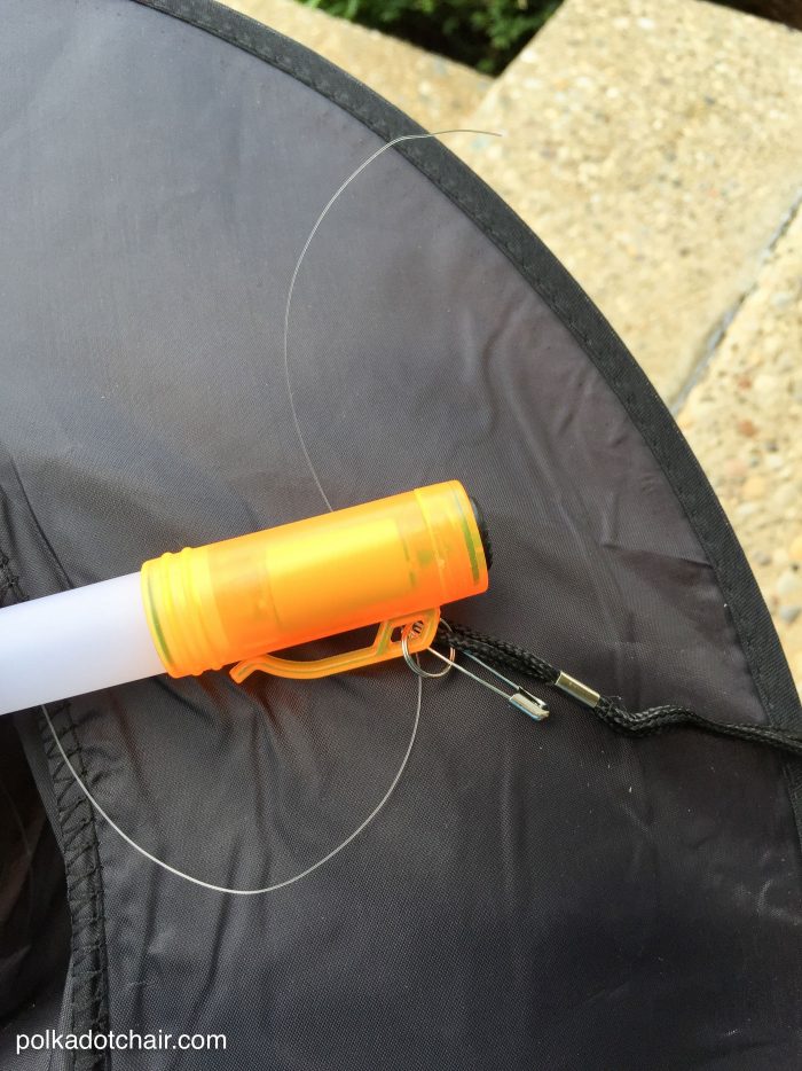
Give the depth of the flashlight ridged grip relative to the camera. A rough figure will do.

Approx. 28 centimeters

Tell me the distance between the camera and the point at (x=394, y=212). A rough figure will do.

Approx. 33 centimeters

Please report the distance between the lens and the point at (x=72, y=749). A rough figure will do.

Approx. 29 centimeters

What distance separates the point at (x=83, y=69) from the camera? A rough figure will do.

Approx. 33 centimeters

From the point at (x=394, y=212), how far is the flashlight ridged grip at pixel (x=314, y=577)? A rough figure will do.

Approx. 10 centimeters

Estimate how far from the lens the point at (x=163, y=43) is. A rough figure will do.

Approx. 34 centimeters

